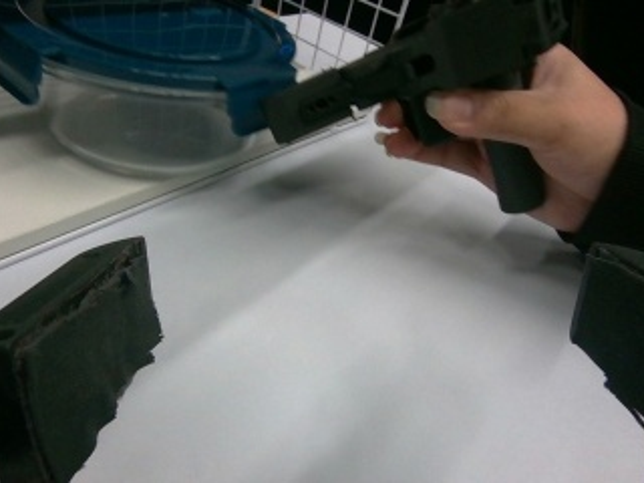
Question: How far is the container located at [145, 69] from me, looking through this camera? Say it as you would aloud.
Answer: twenty centimetres

